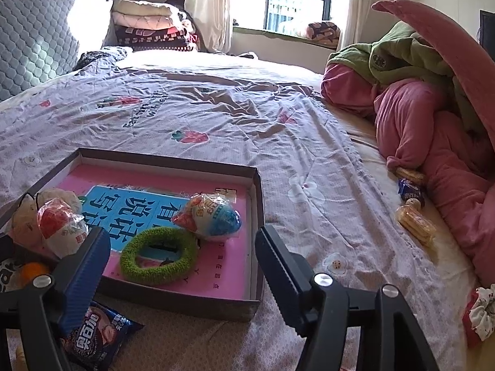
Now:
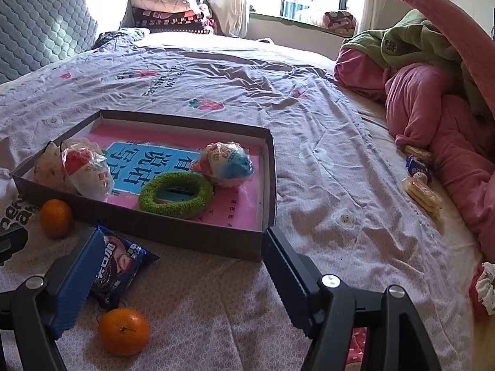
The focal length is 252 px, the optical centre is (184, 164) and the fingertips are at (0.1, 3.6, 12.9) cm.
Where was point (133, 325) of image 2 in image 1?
out of view
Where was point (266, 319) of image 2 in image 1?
out of view
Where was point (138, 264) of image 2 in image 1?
[123, 335]
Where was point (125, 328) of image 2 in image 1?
out of view
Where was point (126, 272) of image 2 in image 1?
[112, 343]
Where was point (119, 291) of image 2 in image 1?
[106, 361]
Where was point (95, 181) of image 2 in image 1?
[73, 245]
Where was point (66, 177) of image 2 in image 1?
[42, 238]
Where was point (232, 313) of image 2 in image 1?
out of view
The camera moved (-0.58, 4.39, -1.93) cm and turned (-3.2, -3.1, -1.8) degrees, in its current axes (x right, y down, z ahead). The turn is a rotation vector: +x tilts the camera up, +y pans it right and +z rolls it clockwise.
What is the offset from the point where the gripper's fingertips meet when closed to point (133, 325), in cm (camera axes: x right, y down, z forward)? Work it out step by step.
Match in image 1: out of view, so can't triangulate
Depth by eye: about 14.5 cm
Right of the camera: about -3.5 cm
Down from the camera: about 11.1 cm
Offset = (right, down, depth) - fingertips = (-3.5, 11.1, 14.5) - (0.1, 3.6, 12.9) = (-3.6, 7.5, 1.6) cm
Between the fingers? no
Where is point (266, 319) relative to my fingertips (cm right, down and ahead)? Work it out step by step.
Match in image 1: out of view, so can't triangulate
Depth by eye: about 15.2 cm
Right of the camera: about 6.0 cm
Down from the camera: about 11.4 cm
Offset = (right, down, depth) - fingertips = (6.0, 11.4, 15.2) - (0.1, 3.6, 12.9) = (5.9, 7.8, 2.3) cm
Between the fingers? no
